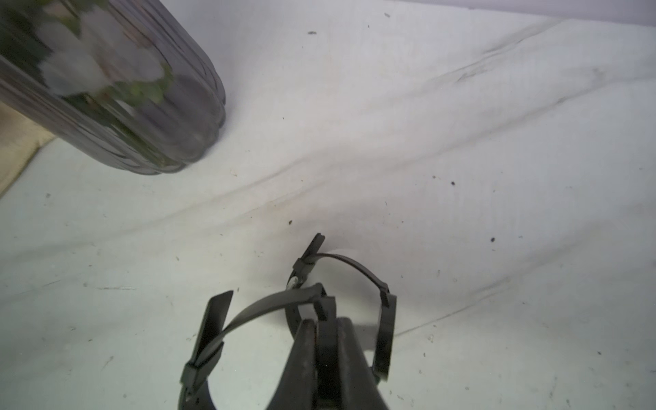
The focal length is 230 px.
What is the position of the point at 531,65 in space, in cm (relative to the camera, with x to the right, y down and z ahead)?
(17.1, -10.2, 18.8)

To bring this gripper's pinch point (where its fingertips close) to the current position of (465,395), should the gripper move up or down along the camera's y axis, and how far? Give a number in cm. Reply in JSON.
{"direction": "down", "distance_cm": 5.9}

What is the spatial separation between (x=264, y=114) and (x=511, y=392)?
0.24 metres

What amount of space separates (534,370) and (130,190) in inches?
11.80

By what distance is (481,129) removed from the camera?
0.18 m

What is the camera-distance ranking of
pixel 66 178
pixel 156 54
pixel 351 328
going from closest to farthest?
pixel 351 328 < pixel 156 54 < pixel 66 178

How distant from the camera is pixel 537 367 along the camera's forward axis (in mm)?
139

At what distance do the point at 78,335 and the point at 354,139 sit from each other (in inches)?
9.12

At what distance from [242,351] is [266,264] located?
53 mm

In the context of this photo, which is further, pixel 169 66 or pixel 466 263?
pixel 466 263

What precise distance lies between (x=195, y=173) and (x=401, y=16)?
218 mm

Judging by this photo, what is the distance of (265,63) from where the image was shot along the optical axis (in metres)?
0.20

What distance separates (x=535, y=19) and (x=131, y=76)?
0.30 m

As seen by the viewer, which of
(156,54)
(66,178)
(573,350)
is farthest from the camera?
(66,178)

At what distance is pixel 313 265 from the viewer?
15.1 centimetres

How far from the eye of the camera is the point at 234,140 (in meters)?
0.18

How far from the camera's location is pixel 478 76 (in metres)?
0.19

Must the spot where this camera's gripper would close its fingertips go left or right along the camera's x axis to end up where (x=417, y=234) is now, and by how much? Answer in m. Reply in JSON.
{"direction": "right", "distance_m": 0.065}

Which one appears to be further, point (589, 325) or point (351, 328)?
point (589, 325)

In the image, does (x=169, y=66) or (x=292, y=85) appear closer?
(x=169, y=66)

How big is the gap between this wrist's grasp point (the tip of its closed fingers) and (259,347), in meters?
0.08

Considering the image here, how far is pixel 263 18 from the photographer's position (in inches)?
8.35

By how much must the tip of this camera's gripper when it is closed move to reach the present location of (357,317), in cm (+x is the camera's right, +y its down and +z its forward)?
(2.2, 2.1, 5.5)

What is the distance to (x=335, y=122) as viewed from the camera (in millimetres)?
185

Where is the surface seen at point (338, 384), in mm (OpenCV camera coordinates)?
(4, 49, 65)

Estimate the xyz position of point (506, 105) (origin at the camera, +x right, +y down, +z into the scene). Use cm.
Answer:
(14.5, -7.0, 18.1)

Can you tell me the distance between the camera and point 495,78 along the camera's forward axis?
18.7 centimetres
